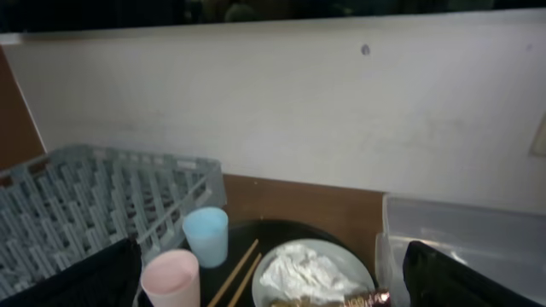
If the image is read out row by row starting from the top, is the light blue cup at (x=206, y=222) reached after the pink cup at (x=169, y=280)? No.
If the camera image were accidentally flipped horizontally twice, which side of the gripper would the light blue cup at (x=206, y=222) be on, right or left? Left.
Where should a robot be, left or right of the pink cup at (x=169, y=280), to push it away from the side edge of the picture it's nearest? Left.
